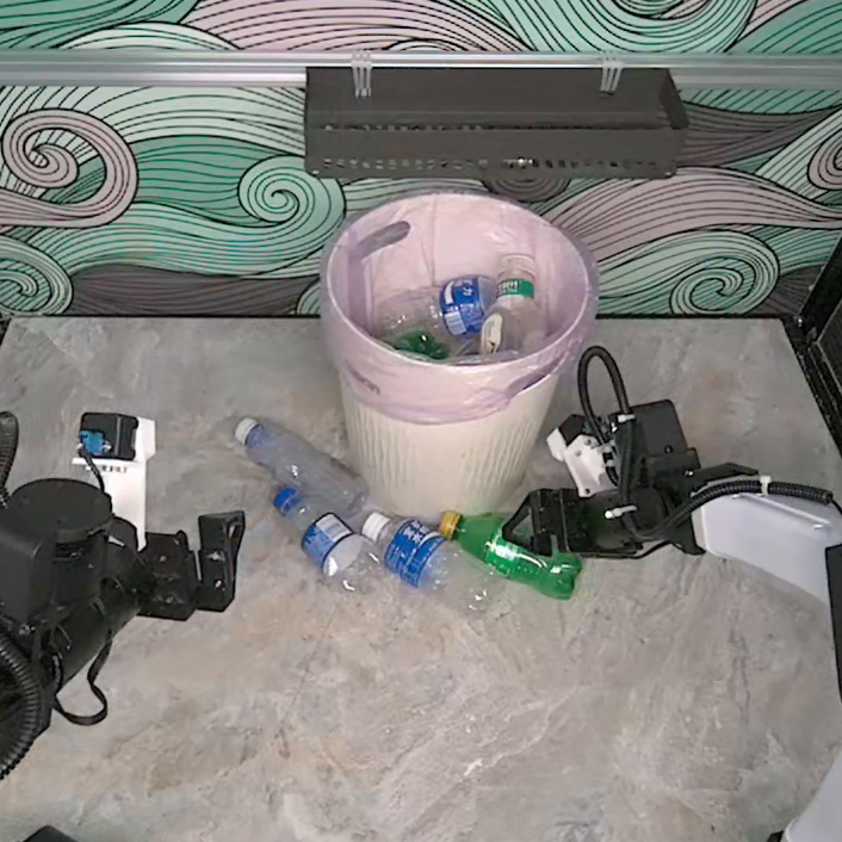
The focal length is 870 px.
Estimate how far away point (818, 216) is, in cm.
114.8
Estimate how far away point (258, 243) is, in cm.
117.0
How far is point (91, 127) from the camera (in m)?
1.051
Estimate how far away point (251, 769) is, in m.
0.844
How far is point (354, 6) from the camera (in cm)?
92.0
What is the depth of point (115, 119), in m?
1.040
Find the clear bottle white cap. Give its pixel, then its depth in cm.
(295, 462), 102.5 cm
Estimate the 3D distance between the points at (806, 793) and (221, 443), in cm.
73.5
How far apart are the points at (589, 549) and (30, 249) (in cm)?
83.4
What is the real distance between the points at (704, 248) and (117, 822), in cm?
99.4
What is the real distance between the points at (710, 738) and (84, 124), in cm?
97.2
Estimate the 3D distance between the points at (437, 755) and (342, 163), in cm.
67.5
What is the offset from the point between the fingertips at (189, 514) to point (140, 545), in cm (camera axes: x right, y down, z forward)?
-1.2, 0.6, -10.4
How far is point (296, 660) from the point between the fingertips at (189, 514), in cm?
29.5
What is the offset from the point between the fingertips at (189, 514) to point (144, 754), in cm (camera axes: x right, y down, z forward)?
-7.5, 25.8, 15.8
